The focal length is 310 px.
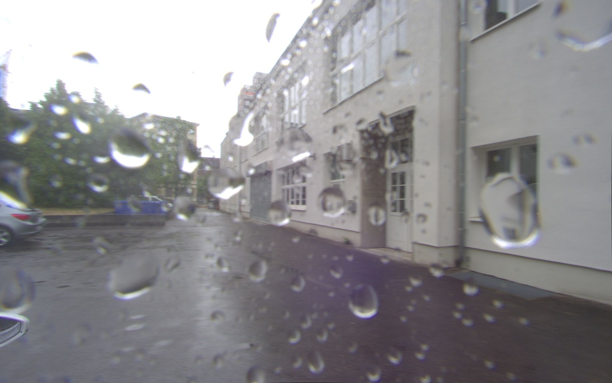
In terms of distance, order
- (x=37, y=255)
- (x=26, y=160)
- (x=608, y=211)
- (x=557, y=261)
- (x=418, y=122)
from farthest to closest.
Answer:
(x=26, y=160), (x=37, y=255), (x=418, y=122), (x=557, y=261), (x=608, y=211)

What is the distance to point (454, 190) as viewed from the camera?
6762 mm

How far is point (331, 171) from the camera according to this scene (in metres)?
12.1

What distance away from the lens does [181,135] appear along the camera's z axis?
52687 mm

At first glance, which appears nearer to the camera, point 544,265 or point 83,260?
point 544,265

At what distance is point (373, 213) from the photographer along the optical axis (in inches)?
374

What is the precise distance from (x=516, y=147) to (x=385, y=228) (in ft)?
14.2

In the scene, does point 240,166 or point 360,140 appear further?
point 240,166

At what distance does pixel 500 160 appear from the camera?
1045 cm

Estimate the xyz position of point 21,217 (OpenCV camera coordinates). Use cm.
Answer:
(-904, 62, 994)

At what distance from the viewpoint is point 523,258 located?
5555 mm

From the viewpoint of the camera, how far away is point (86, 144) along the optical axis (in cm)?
2287

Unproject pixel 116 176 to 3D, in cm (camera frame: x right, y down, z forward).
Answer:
(-1367, -144, 2256)

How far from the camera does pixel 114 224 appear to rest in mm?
15352

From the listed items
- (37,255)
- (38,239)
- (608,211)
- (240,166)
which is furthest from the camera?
(240,166)

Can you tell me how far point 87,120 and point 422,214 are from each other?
26.8m

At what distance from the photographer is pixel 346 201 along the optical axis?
1035 centimetres

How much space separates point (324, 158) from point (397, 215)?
3.98 m

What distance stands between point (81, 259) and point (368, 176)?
796 centimetres

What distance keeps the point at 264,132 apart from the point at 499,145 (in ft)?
57.6

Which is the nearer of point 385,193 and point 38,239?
point 385,193

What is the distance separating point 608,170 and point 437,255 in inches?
122

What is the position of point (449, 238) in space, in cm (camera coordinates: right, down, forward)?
(306, 85, 669)
